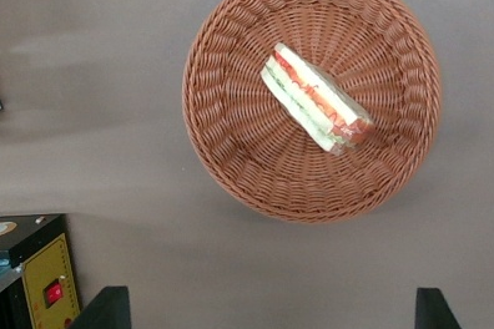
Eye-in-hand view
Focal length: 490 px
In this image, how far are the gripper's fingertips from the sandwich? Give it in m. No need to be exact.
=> 0.35
